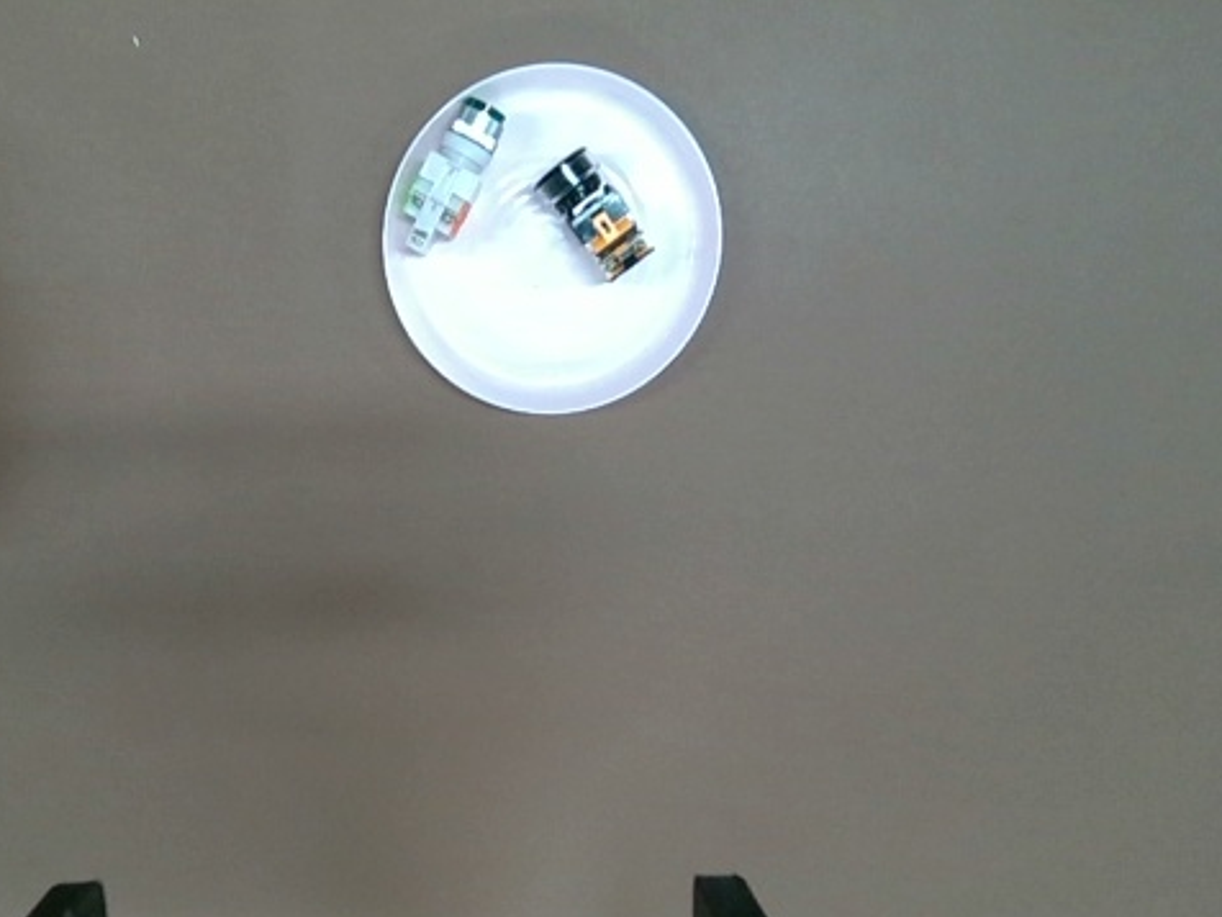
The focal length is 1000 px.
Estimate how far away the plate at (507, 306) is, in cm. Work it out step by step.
Actual span ≈ 18.5 cm
Edges: (551, 65), (551, 412)
Apparent span = 412 - 65 = 347 px
Distance from the camera = focal length × actual span / apparent span = 1000 × 18.5 / 347 = 53.3 cm
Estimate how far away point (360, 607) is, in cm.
61.6
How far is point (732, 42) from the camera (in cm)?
52.6
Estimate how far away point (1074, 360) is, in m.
0.56
